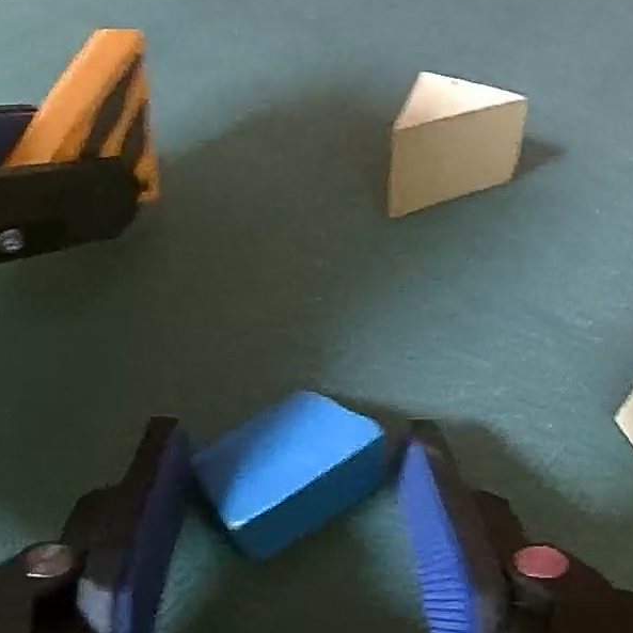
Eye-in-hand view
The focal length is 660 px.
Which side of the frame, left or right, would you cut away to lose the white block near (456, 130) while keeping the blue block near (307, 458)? right
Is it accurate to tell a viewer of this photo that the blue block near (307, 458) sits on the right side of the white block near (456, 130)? no
